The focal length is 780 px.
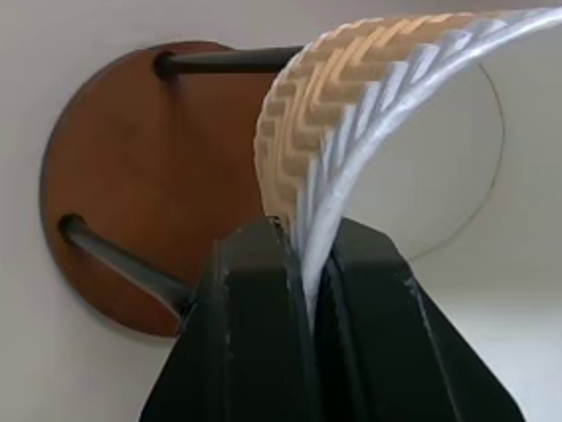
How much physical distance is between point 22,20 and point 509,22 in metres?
0.227

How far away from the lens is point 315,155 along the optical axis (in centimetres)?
8.6

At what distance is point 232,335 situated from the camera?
68mm

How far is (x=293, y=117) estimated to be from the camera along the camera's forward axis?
0.100 meters

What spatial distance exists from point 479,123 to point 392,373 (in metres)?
0.093

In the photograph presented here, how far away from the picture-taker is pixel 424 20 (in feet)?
0.308

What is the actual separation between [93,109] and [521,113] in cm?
17.8

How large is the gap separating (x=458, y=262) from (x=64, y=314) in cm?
18.5

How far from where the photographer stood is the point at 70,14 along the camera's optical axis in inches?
10.97

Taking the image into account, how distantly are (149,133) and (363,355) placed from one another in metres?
0.230

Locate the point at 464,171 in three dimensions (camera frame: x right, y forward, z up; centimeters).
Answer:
(3.6, 15.8, 0.8)

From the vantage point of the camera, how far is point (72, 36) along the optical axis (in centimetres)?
28.0

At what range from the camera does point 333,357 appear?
0.073m

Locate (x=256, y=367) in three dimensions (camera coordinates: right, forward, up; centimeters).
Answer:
(-0.2, 6.5, -1.3)

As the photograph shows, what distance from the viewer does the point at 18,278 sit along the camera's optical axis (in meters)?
0.287

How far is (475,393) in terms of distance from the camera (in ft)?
0.221

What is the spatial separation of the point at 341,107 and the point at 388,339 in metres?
0.027

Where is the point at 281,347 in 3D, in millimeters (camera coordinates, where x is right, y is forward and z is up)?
(0, 67, -11)
